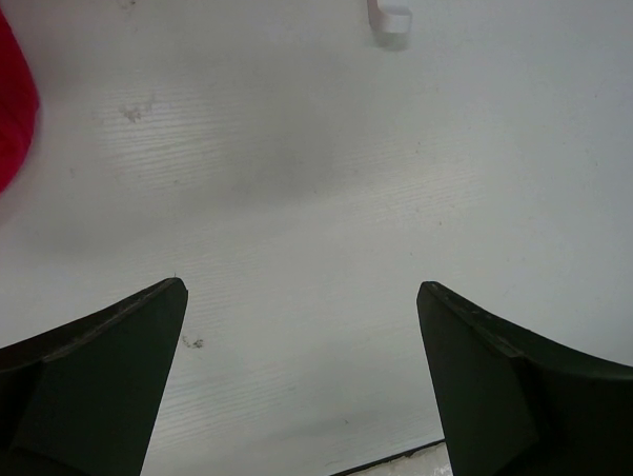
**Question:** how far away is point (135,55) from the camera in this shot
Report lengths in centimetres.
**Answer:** 32.1 cm.

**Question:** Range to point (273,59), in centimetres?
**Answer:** 34.3 cm.

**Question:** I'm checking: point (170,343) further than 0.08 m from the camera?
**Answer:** Yes.

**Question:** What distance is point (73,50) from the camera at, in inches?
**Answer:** 12.3 in.

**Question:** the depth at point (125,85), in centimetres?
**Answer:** 31.9 cm.

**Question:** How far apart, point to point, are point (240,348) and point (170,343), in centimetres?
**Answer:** 20.6 cm.

